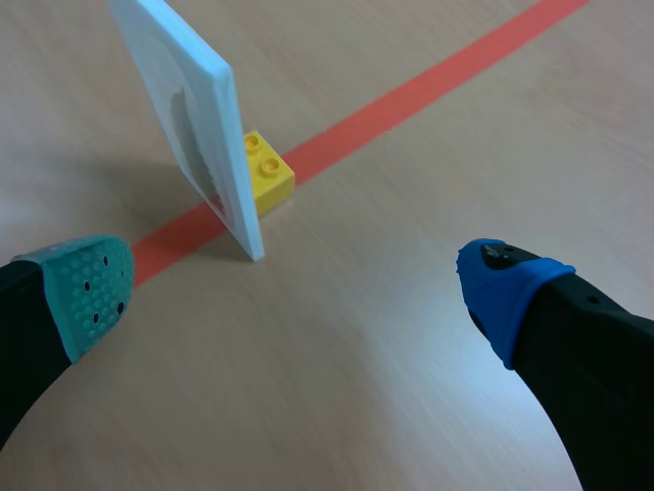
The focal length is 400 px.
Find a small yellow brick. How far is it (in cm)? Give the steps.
Pixel: (271, 176)
Edges: (264, 139), (277, 205)
Size in the image = sqrt((277 - 264)^2 + (205 - 139)^2) = 67 px
Real size ≈ 3.3 cm
Depth = focal length * real size / size in the image = 400 * 3.3 / 67 = 19.7 cm
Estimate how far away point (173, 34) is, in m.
0.100
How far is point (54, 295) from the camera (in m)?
0.083
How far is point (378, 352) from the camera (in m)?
0.185
